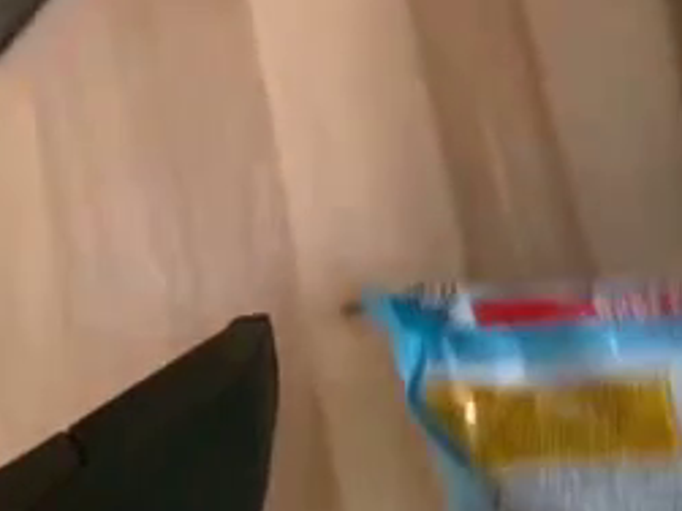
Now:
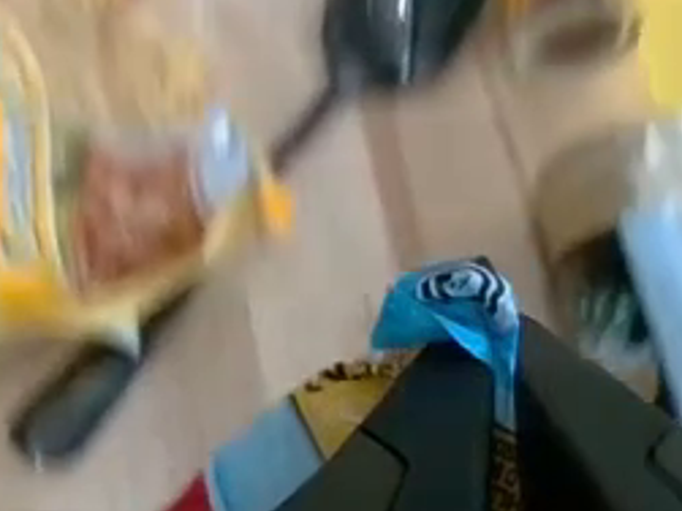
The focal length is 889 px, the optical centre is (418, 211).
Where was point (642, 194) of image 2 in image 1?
out of view
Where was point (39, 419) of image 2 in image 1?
out of view
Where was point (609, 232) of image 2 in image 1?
out of view
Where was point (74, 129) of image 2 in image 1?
out of view
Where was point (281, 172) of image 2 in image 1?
out of view
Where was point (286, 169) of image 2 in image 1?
out of view
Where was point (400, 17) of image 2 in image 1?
out of view
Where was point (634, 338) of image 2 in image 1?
out of view
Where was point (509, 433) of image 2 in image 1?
on the gripper
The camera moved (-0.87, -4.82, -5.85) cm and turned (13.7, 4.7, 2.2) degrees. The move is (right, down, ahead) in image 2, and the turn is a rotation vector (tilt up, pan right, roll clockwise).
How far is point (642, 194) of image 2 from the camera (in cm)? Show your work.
In image 1: out of view, so can't triangulate
Estimated depth ≈ 21.4 cm
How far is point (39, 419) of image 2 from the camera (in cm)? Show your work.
In image 1: out of view, so can't triangulate
Estimated depth ≈ 22.1 cm
